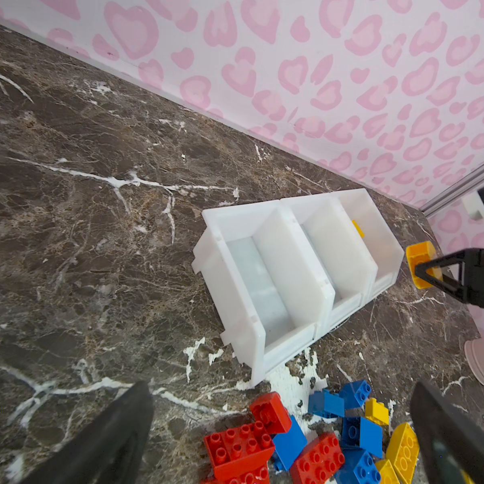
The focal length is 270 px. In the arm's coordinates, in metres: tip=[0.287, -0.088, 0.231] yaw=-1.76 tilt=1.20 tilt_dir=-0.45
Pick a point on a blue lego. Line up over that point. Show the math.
Blue lego: pixel (290, 442)
Spot straight below the gripper: (144, 435)
Offset right in the picture ≈ 0.148 m
Offset up in the picture ≈ -0.001 m
Picture right, in the arm's axes = (cos(yaw), sin(yaw)) = (cos(-1.76), sin(-1.76)) = (-0.188, -0.982)
Picture up, in the arm's axes = (-sin(yaw), cos(yaw)) = (0.982, -0.188)
Move = offset right · picture right + offset up · picture up = 0.148 · (-0.188, -0.982) + (-0.001) · (0.982, -0.188) = (-0.029, -0.145) m
Target = tip + move = (0.287, -0.088) + (-0.029, -0.145) = (0.258, -0.233) m
Distance to move = √((-0.029)² + (-0.145)²) = 0.148 m
Lined up to begin with (within 0.02 m)? 0.148 ≥ 0.02, so no
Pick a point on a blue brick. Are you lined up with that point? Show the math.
Blue brick: pixel (325, 404)
Spot straight below the gripper: (144, 435)
Offset right in the picture ≈ 0.188 m
Offset up in the picture ≈ 0.034 m
Picture right, in the arm's axes = (cos(yaw), sin(yaw)) = (cos(-1.76), sin(-1.76)) = (-0.188, -0.982)
Picture up, in the arm's axes = (-sin(yaw), cos(yaw)) = (0.982, -0.188)
Move = offset right · picture right + offset up · picture up = 0.188 · (-0.188, -0.982) + 0.034 · (0.982, -0.188) = (-0.002, -0.191) m
Target = tip + move = (0.287, -0.088) + (-0.002, -0.191) = (0.285, -0.279) m
Distance to move = √((-0.002)² + (-0.191)²) = 0.191 m
Lined up (within 0.02 m)? 0.191 ≥ 0.02, so no
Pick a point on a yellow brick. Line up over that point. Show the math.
Yellow brick: pixel (403, 449)
Spot straight below the gripper: (144, 435)
Offset right in the picture ≈ 0.328 m
Offset up in the picture ≈ -0.005 m
Picture right, in the arm's axes = (cos(yaw), sin(yaw)) = (cos(-1.76), sin(-1.76)) = (-0.188, -0.982)
Picture up, in the arm's axes = (-sin(yaw), cos(yaw)) = (0.982, -0.188)
Move = offset right · picture right + offset up · picture up = 0.328 · (-0.188, -0.982) + (-0.005) · (0.982, -0.188) = (-0.067, -0.321) m
Target = tip + move = (0.287, -0.088) + (-0.067, -0.321) = (0.220, -0.409) m
Distance to move = √((-0.067)² + (-0.321)²) = 0.328 m
Lined up to begin with (within 0.02 m)? 0.328 ≥ 0.02, so no
